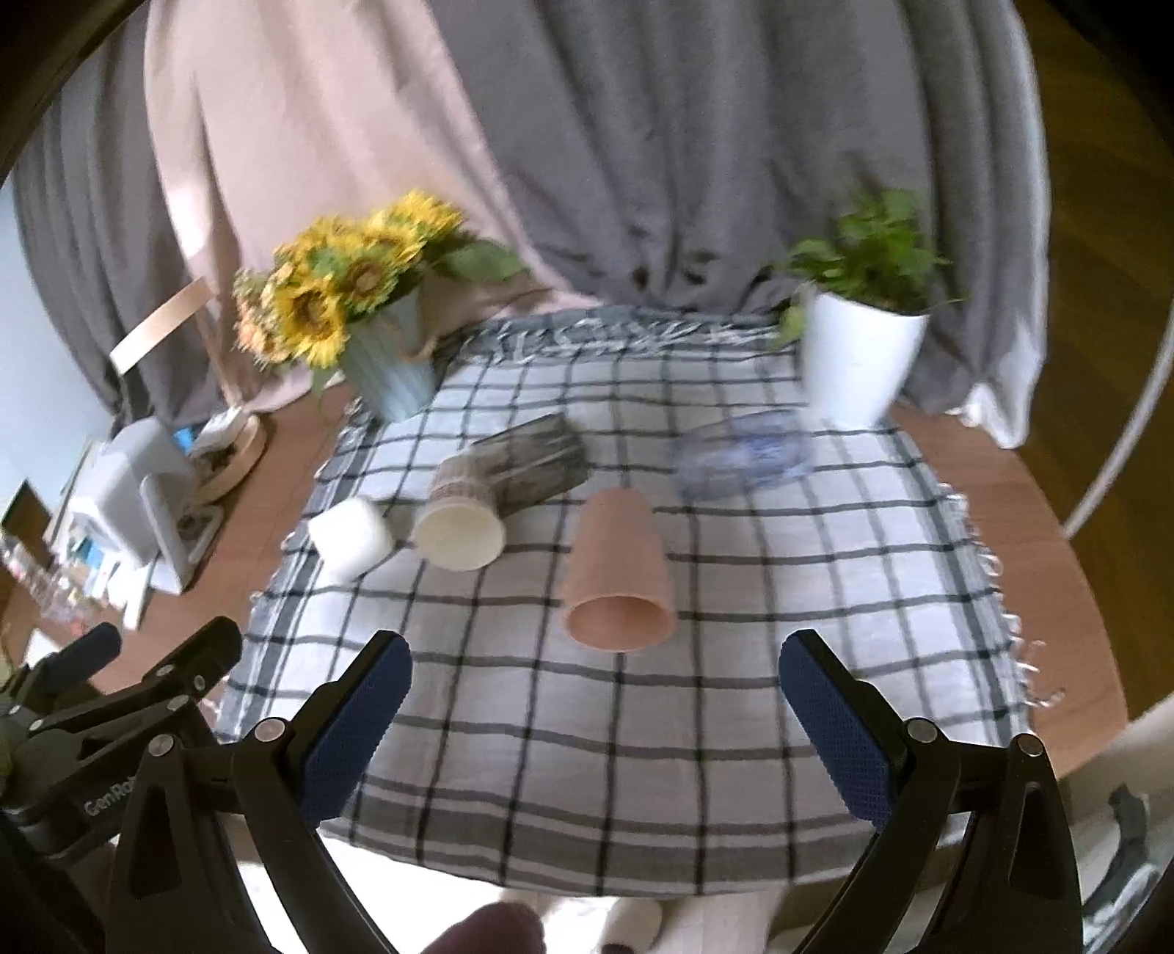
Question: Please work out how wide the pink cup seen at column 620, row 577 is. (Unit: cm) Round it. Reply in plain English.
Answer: For the pink cup seen at column 620, row 577, the width is 7 centimetres.

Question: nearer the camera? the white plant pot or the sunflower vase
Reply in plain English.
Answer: Between the white plant pot and the sunflower vase, the one that comes first in depth is the white plant pot.

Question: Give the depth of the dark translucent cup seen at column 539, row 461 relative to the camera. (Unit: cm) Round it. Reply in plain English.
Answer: The dark translucent cup seen at column 539, row 461 is at a depth of 40 centimetres.

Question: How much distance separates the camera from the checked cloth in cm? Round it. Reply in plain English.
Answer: The depth at the checked cloth is 29 centimetres.

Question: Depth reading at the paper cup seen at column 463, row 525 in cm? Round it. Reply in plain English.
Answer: The camera sees the paper cup seen at column 463, row 525 at a depth of 36 centimetres.

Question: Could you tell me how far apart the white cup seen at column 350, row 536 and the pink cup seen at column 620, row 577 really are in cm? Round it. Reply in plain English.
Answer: Measured point to point, the white cup seen at column 350, row 536 and the pink cup seen at column 620, row 577 are 24 centimetres apart.

